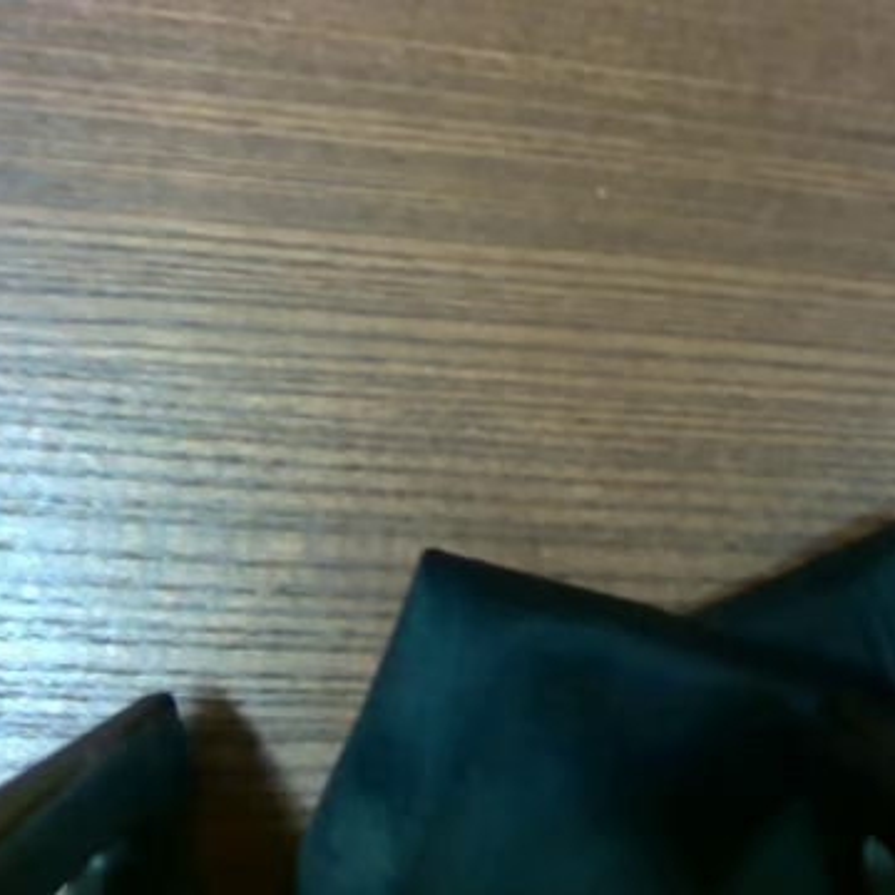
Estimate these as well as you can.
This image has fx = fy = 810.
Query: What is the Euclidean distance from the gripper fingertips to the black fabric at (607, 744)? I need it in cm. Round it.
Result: Around 2 cm, I'd say.
